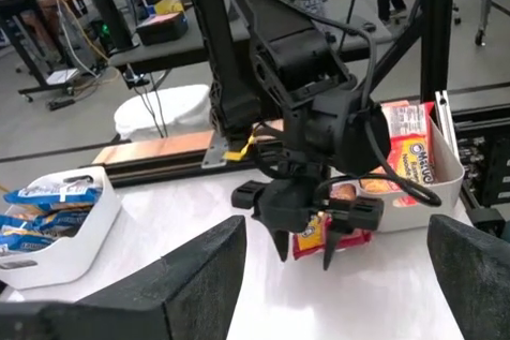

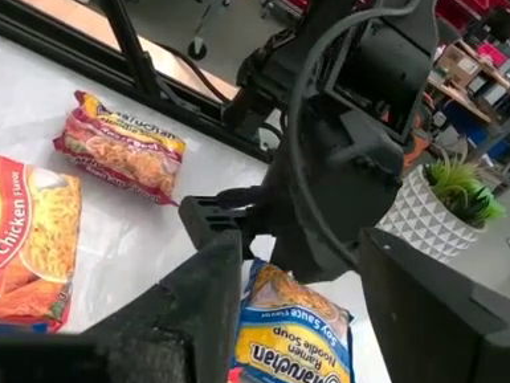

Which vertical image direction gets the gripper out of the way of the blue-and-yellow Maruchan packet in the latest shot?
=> up
